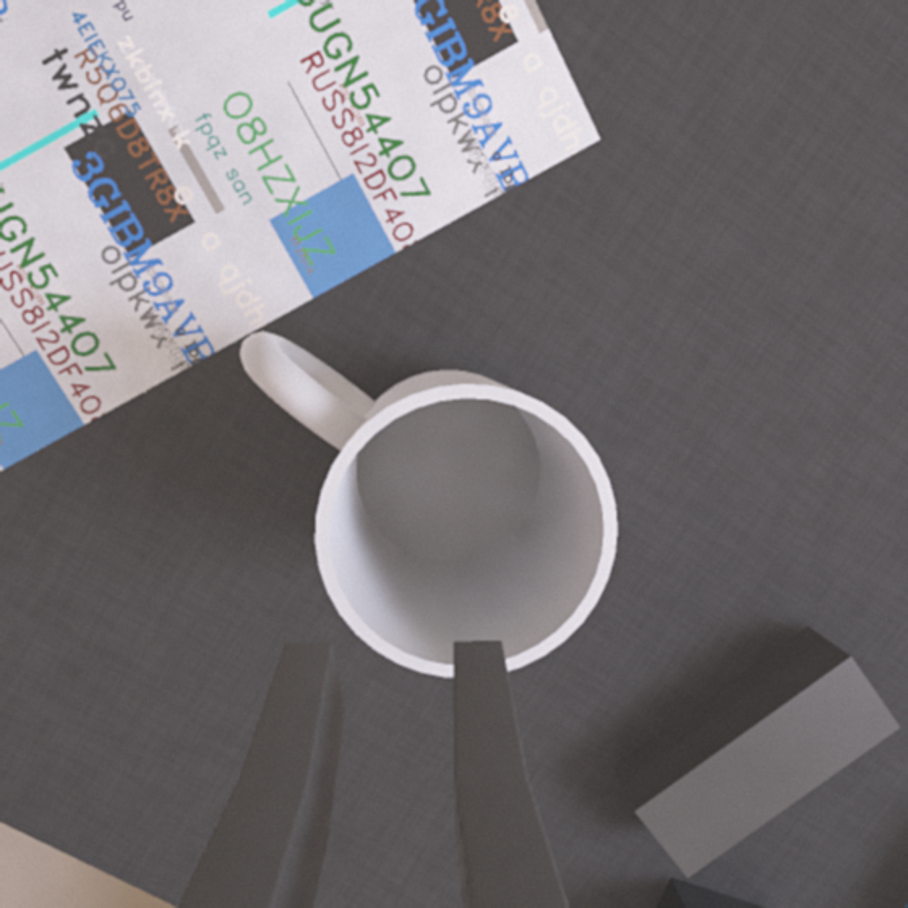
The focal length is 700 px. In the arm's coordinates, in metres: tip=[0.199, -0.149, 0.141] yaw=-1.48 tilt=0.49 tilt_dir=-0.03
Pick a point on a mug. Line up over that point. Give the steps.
Mug: at (448, 509)
Where the gripper would land: (404, 502)
Gap right in the picture ≈ 0.015 m
Gap up in the picture ≈ -0.003 m
Picture right, in the arm's axes = (cos(yaw), sin(yaw)) = (cos(-1.48), sin(-1.48)) = (0.091, -0.996)
Picture up, in the arm's axes = (-sin(yaw), cos(yaw)) = (0.996, 0.091)
Move = gap right × picture right + gap up × picture up = 0.015 × (0.091, -0.996) + (-0.003) × (0.996, 0.091) = (-0.002, -0.015) m
Target = tip + move = (0.199, -0.149) + (-0.002, -0.015) = (0.197, -0.164) m
Distance to move = √((-0.002)² + (-0.015)²) = 0.015 m
Lined up before moving (within 0.02 m)? 0.015 < 0.02, so yes
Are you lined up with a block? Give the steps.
Block: at (753, 749)
Where the gripper would land: (404, 502)
Gap right in the picture ≈ 0.115 m
Gap up in the picture ≈ -0.085 m
Picture right, in the arm's axes = (cos(yaw), sin(yaw)) = (cos(-1.48), sin(-1.48)) = (0.091, -0.996)
Picture up, in the arm's axes = (-sin(yaw), cos(yaw)) = (0.996, 0.091)
Move = gap right × picture right + gap up × picture up = 0.115 × (0.091, -0.996) + (-0.085) × (0.996, 0.091) = (-0.074, -0.122) m
Target = tip + move = (0.199, -0.149) + (-0.074, -0.122) = (0.125, -0.271) m
Distance to move = √((-0.074)² + (-0.122)²) = 0.143 m
Lined up (within 0.02 m)? 0.143 ≥ 0.02, so no
